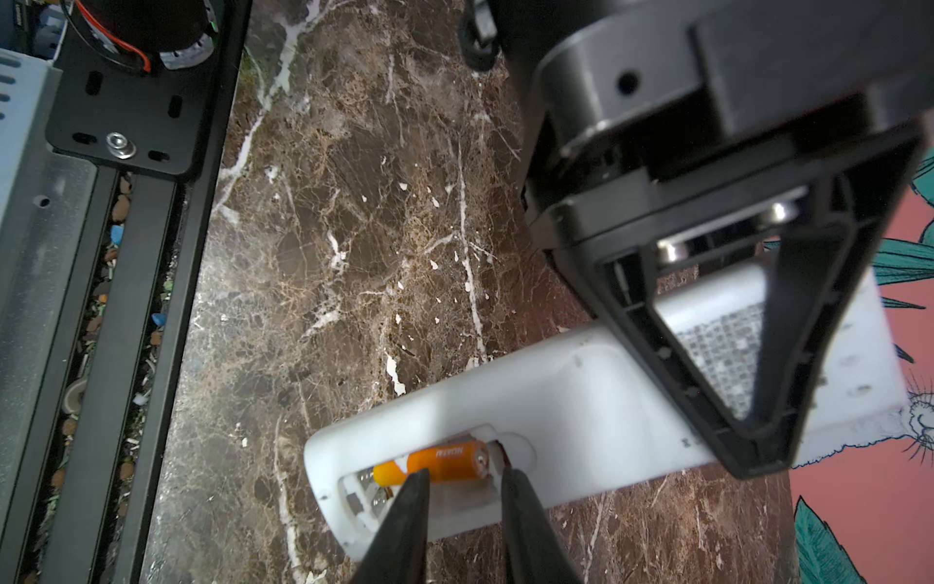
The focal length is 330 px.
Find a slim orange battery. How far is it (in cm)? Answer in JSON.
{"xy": [455, 461], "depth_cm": 10.6}
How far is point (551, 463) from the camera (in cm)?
10.3
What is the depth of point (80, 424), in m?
0.187
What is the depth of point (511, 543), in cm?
7.2
